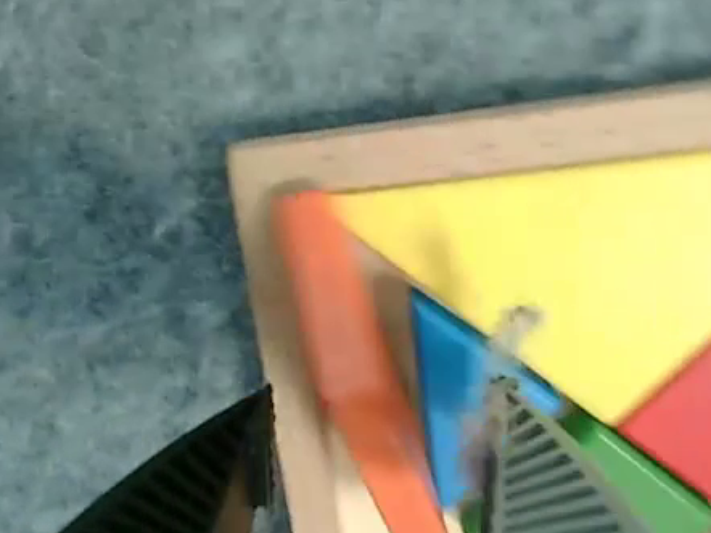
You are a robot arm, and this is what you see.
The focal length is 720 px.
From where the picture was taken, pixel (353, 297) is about 5 inches away.
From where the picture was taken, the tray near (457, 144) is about 5 inches away.
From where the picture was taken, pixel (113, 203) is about 5 inches away.
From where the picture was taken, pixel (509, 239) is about 5 inches away.
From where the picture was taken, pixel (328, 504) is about 6 inches away.
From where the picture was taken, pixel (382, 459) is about 5 inches away.
